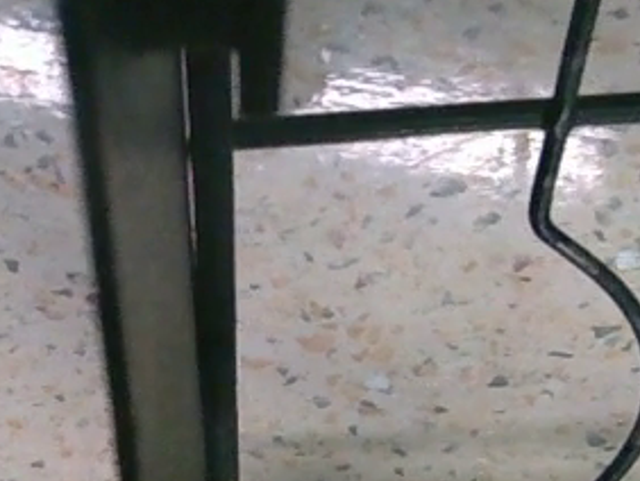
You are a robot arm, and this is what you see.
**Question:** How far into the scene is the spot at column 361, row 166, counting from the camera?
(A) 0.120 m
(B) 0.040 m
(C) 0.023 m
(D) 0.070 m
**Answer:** (A) 0.120 m

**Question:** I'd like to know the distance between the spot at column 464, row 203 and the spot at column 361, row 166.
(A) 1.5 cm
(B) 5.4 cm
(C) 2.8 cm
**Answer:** (A) 1.5 cm

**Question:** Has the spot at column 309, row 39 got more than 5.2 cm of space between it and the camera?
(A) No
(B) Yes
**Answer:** (B) Yes

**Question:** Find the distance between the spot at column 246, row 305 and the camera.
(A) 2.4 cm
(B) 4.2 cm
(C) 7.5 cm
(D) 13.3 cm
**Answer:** (D) 13.3 cm

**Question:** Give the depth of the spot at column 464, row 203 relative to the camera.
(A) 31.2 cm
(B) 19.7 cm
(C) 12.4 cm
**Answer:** (C) 12.4 cm

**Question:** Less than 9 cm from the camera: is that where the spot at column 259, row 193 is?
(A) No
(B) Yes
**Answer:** (A) No

